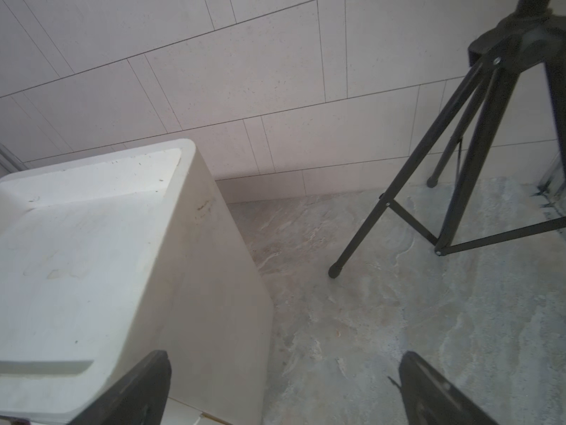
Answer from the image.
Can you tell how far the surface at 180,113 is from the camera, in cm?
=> Somewhere near 48.6 centimeters.
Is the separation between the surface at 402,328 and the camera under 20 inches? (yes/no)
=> yes
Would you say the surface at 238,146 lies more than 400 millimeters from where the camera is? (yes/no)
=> yes
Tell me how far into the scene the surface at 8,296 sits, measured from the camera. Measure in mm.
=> That's 183 millimeters.
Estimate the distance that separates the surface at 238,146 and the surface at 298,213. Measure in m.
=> About 0.188 meters.
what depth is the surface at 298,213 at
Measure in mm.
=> 541 millimeters.
